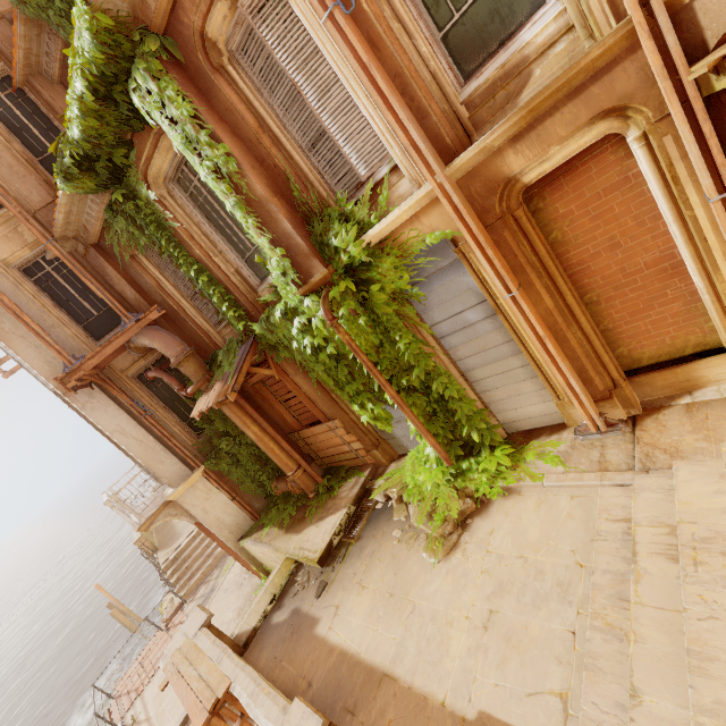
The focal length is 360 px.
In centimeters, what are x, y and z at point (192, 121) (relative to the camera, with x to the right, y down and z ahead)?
(-250, -353, 532)

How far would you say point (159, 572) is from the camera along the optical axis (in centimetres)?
1688

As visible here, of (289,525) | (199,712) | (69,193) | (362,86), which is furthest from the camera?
(289,525)

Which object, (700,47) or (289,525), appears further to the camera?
(289,525)

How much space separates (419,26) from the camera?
4.14 m

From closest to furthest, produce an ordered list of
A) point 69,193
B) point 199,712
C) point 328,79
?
point 328,79 < point 199,712 < point 69,193

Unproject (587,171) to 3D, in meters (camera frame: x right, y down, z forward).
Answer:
(2.71, -2.32, 4.40)

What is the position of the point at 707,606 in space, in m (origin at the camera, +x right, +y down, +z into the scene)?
(2.95, 2.09, 3.12)

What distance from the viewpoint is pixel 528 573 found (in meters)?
4.91

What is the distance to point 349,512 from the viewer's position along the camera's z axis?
8.52m

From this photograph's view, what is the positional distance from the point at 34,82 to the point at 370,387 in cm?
1159

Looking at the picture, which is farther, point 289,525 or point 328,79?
point 289,525

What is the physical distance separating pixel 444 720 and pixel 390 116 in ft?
23.4

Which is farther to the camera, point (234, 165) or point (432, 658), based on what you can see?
point (234, 165)

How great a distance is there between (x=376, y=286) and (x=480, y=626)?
5054 millimetres

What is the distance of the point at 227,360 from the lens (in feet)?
27.2

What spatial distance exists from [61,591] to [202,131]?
8947cm

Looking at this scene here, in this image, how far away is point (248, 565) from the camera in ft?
39.4

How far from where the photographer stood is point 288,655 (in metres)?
6.52

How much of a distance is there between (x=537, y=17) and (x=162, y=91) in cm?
490

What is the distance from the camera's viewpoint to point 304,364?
8062mm

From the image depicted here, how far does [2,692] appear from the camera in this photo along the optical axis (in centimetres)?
4331

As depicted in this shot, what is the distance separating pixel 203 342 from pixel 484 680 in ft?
29.0
